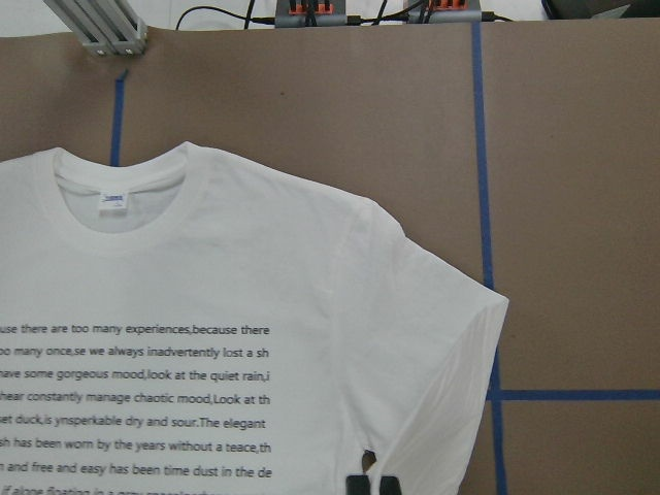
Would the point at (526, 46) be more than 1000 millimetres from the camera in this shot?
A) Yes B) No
B
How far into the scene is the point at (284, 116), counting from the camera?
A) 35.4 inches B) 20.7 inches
B
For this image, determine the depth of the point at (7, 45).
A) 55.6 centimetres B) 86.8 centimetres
A
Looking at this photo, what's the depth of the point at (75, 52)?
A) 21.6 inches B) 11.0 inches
A
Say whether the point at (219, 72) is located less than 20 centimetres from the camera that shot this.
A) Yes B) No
B
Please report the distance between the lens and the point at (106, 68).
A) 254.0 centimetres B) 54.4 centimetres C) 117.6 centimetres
B
